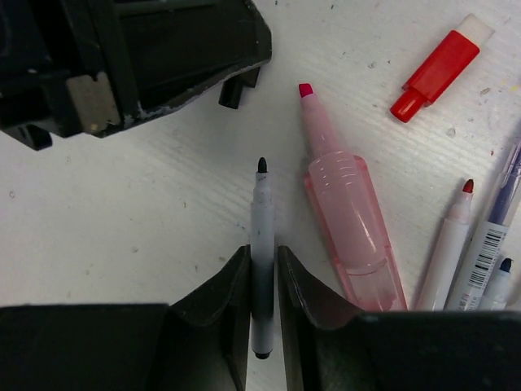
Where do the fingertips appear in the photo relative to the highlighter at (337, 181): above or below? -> below
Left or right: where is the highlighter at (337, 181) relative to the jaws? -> right
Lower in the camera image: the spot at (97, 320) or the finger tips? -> the spot at (97, 320)
